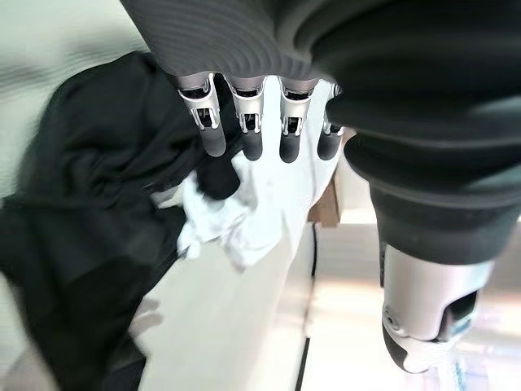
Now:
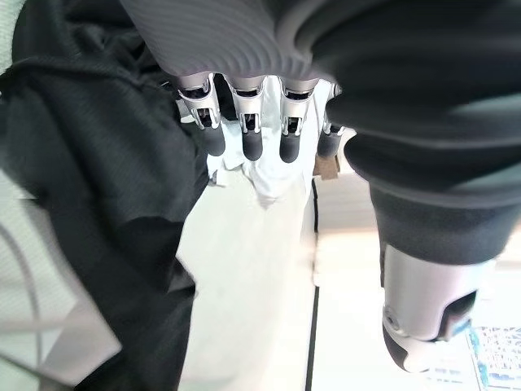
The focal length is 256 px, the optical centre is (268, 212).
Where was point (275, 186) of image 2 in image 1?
[250, 256]
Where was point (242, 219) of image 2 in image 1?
[213, 288]
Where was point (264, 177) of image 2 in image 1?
[239, 249]
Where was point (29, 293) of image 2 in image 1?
out of view
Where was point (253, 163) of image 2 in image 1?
[230, 234]
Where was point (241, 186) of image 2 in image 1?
[215, 256]
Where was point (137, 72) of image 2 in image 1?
[117, 171]
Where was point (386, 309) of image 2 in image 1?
on the gripper
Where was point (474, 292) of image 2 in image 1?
on the gripper
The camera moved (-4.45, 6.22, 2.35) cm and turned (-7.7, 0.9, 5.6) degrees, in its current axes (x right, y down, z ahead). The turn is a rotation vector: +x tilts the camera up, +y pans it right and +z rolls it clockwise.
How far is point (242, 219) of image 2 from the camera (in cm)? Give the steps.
Match in image 1: (213, 288)
Lens distortion: small
Without the rotation = (213, 288) rotated by (7.7, -0.9, -5.6) degrees = (216, 257)
Disparity in y = 257 - 219 = 38 px
Pixels from centre = 257 - 212 = 45 px
Depth = (focal length * move down - pixels from centre * move ahead) / disparity = (256 * 6.22 - 45 * 2.35) / 38 = (1592.32 - 105.75) / 38 = 1486.57 / 38 = 39.1 cm
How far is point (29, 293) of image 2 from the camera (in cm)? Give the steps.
Match in image 1: out of view, so can't triangulate
Depth ≈ 21.7 cm
